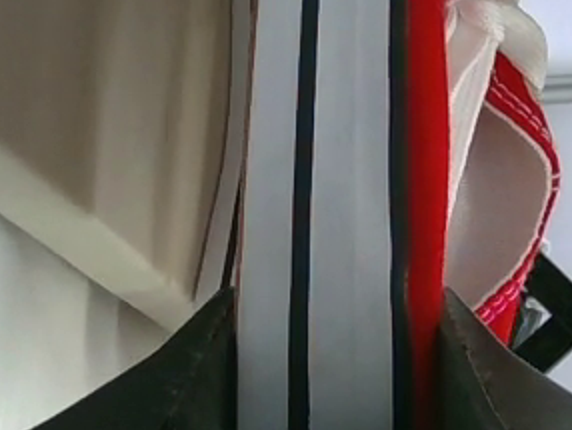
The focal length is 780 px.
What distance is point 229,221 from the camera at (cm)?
23.8

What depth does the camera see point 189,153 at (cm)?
22.8

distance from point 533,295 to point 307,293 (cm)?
44.7

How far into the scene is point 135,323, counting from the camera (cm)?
24.6

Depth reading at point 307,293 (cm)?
12.0

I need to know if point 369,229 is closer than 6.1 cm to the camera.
no

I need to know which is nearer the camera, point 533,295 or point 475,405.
point 475,405

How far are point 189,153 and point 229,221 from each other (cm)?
2.5

